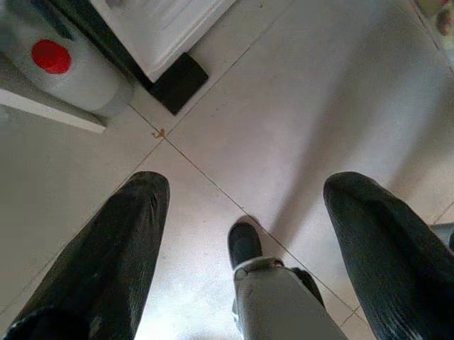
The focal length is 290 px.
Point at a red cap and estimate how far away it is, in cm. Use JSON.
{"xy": [51, 55], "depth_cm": 35.7}
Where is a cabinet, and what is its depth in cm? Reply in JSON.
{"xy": [177, 81], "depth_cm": 56.9}
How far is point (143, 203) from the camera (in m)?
0.08
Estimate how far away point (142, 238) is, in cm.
7.3
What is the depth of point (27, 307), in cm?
5.4
